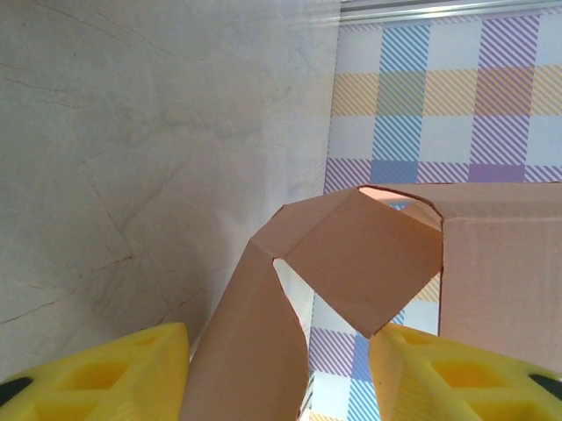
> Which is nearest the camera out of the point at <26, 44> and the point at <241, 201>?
point at <26, 44>
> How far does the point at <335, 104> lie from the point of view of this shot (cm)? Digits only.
71.6
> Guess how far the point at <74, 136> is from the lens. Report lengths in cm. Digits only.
14.8
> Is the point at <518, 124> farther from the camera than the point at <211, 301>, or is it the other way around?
point at <518, 124>
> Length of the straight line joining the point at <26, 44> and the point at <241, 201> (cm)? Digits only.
20.4
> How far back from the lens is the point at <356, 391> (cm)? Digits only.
68.4
